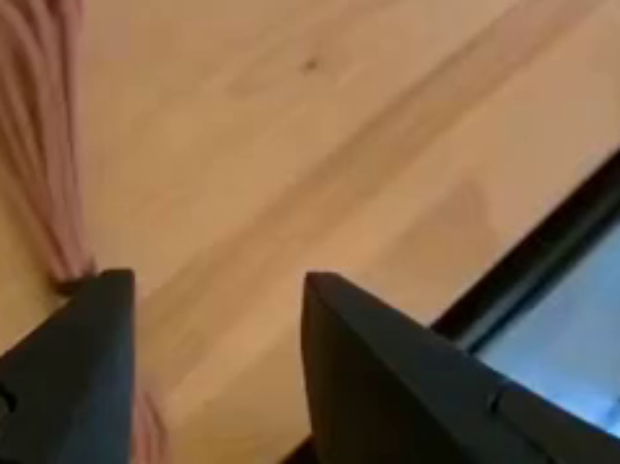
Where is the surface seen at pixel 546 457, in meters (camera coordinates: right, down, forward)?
(0.017, 0.016, 0.068)

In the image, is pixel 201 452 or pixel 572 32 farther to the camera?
pixel 572 32

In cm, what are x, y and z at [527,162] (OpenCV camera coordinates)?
(8.0, -2.8, 34.2)

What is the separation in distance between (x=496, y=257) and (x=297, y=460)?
0.368ft

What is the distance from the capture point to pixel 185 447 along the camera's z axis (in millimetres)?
267

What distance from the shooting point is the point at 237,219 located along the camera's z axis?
253mm

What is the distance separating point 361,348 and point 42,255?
0.478ft

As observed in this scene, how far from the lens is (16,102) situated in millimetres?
189

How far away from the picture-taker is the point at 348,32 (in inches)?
10.26

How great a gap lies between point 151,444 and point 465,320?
143 millimetres

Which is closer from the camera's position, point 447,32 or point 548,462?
point 548,462

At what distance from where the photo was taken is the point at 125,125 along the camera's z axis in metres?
0.22

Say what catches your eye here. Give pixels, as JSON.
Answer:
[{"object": "coiled pink USB cable", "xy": [37, 102]}]

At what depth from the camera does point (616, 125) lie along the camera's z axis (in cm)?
37.6

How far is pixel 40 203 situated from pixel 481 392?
0.15 m

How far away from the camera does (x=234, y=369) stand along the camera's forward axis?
0.27 meters

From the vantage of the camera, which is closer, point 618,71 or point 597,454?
point 597,454

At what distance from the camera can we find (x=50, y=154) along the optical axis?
19.9cm
